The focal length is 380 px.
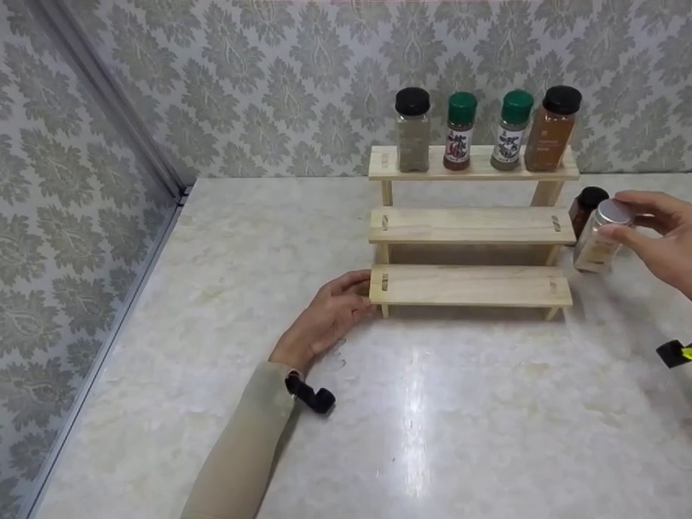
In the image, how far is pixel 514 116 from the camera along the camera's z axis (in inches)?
17.71

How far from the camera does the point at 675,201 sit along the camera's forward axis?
1.229 feet

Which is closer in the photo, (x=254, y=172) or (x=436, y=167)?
(x=436, y=167)

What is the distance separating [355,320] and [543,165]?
13.86 inches

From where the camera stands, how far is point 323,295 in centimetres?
57.0

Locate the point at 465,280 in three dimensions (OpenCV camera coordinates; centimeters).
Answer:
(17.9, 3.1, 55.1)

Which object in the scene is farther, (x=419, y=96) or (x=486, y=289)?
(x=486, y=289)

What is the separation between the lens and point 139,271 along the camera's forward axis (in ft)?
2.580

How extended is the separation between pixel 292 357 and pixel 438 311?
23.0cm

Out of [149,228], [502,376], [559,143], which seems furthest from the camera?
[149,228]

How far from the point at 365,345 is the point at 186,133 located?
0.527 m

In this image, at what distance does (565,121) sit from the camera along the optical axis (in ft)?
1.443

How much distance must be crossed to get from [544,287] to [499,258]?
0.108m

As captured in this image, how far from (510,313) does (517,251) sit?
12.1 centimetres

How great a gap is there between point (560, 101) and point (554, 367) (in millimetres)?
356

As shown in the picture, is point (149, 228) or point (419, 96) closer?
point (419, 96)

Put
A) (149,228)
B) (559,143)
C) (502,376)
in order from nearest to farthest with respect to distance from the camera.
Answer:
(559,143) < (502,376) < (149,228)

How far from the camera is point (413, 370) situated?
21.28 inches

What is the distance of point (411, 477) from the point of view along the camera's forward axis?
1.519 feet

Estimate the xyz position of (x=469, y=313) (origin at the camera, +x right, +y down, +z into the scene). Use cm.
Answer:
(19.3, 8.5, 57.6)

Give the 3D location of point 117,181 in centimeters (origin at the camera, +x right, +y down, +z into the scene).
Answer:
(-40.4, -13.8, 73.9)

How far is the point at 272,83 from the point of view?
2.142 ft

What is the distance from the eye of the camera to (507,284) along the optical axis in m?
0.536
